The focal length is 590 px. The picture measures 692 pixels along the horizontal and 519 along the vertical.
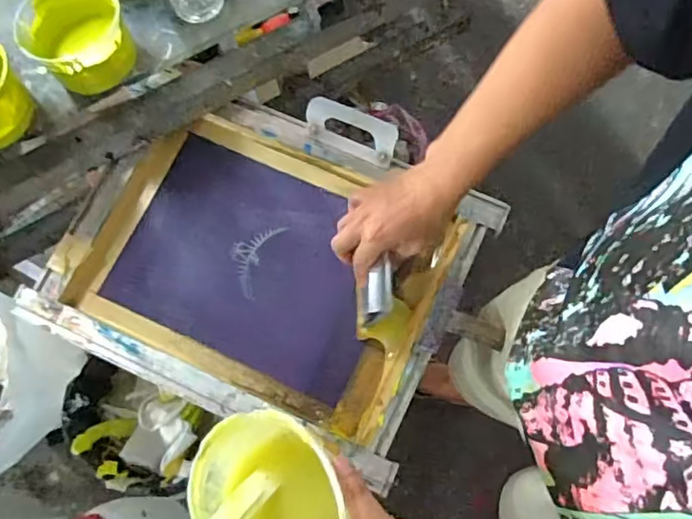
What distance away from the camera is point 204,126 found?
792 mm

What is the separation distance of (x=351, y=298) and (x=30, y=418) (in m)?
0.735

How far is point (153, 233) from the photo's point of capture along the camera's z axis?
0.761m

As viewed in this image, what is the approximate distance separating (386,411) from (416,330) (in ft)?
0.329

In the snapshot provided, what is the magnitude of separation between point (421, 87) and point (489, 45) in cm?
24.9

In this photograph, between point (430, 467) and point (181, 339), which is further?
point (430, 467)

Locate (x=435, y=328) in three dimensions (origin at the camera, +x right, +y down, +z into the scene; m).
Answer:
(0.104, 0.081, 0.685)

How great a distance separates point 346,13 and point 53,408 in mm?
884

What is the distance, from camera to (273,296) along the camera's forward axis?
741mm

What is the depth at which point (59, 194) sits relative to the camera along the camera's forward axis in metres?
0.762

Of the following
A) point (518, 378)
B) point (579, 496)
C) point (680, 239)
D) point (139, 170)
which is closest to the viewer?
point (680, 239)

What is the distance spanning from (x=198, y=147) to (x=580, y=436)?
0.609 meters

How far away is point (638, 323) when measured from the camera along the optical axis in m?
0.309

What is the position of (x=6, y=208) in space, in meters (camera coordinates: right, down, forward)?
(-0.426, -0.063, 0.745)

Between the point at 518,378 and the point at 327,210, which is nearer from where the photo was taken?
the point at 518,378

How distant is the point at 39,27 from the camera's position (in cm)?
68.0

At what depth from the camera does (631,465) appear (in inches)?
12.52

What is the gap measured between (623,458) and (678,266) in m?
0.115

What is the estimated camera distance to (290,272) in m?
0.749

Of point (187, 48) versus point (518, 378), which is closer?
point (518, 378)

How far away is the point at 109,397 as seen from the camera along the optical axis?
3.605 ft

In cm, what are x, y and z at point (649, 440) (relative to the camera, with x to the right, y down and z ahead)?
(15.9, 9.5, 30.4)

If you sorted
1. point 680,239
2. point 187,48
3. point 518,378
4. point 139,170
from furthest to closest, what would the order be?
point 139,170
point 187,48
point 518,378
point 680,239
